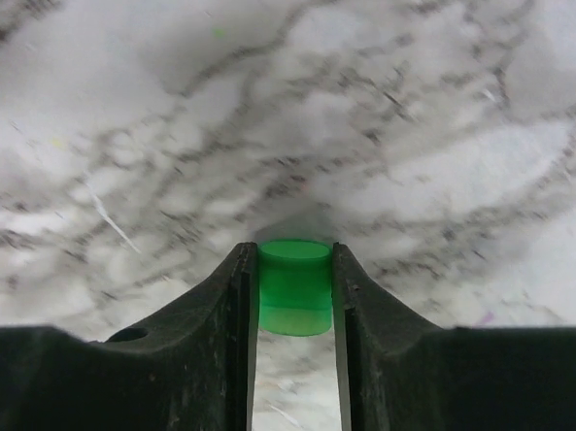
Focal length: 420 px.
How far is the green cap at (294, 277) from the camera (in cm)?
14.3
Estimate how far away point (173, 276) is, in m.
0.16
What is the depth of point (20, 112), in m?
0.14
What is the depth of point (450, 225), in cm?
14.4
